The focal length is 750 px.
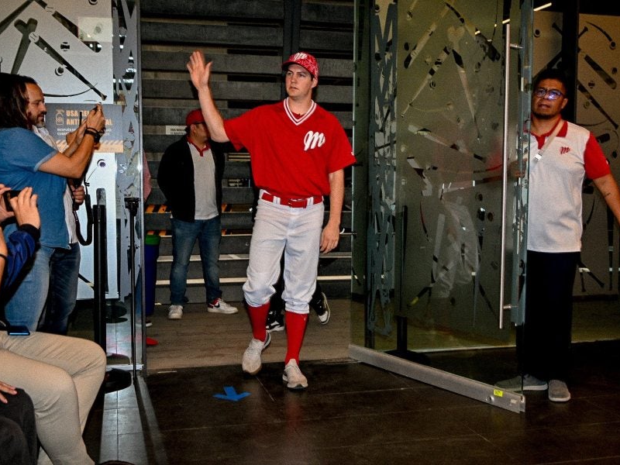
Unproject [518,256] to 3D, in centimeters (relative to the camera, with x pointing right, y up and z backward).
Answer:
(103, -12, -370)

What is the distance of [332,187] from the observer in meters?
4.26

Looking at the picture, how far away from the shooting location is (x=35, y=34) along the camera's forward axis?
4.44 meters

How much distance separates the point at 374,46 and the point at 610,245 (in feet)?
12.2

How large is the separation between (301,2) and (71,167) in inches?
172

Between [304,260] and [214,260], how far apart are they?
2435 millimetres

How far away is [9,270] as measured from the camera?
233 cm

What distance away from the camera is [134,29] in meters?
4.28

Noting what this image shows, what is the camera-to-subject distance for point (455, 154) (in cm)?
408

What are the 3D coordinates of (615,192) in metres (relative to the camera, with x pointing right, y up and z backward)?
(1.67, 0.22, -4.07)

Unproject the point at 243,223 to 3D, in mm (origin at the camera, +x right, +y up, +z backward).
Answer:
(-650, 87, -7324)

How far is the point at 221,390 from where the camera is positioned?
409 cm

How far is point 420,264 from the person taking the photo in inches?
174

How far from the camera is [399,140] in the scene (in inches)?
176

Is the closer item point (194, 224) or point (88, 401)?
point (88, 401)

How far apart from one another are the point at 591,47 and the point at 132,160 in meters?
4.67

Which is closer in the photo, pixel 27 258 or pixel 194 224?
pixel 27 258

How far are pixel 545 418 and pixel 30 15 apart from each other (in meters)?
3.66

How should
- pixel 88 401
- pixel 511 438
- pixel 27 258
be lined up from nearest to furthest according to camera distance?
pixel 27 258
pixel 88 401
pixel 511 438

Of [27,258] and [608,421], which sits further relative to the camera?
[608,421]

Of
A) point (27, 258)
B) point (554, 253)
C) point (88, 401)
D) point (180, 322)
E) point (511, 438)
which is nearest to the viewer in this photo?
point (27, 258)

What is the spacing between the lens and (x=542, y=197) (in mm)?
3958

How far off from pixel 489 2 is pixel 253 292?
1.99 meters
